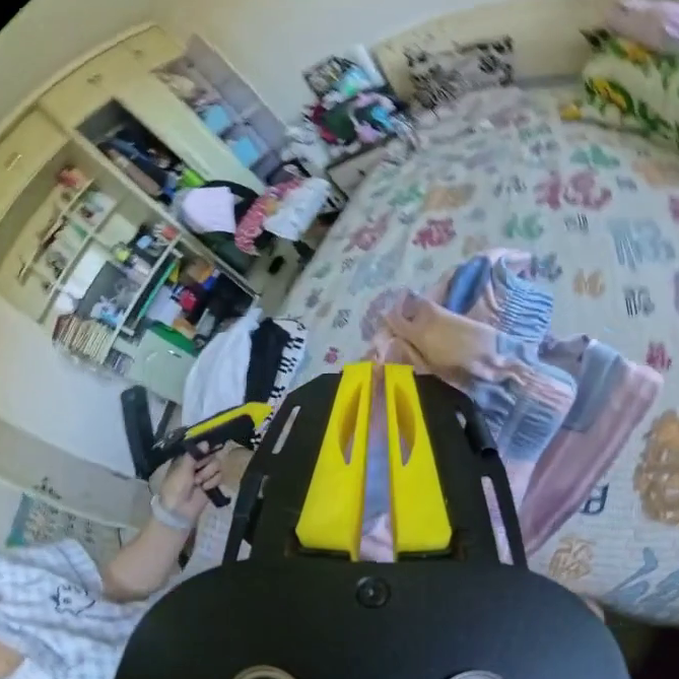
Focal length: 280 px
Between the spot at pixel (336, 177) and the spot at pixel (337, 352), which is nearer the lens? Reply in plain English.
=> The spot at pixel (337, 352) is in front.
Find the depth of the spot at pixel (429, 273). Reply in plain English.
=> About 59.9 centimetres.
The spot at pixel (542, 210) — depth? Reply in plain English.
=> Somewhere near 49.3 centimetres.
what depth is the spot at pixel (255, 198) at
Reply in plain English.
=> About 166.7 centimetres from the camera.
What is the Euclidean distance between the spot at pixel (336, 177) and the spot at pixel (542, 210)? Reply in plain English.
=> Close to 151.7 centimetres.
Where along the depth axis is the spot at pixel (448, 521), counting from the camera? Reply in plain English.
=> Depth: 5.5 centimetres.
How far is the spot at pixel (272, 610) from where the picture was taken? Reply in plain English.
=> 3.7 centimetres.
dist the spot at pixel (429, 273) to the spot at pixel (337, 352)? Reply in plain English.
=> They're about 27.1 centimetres apart.
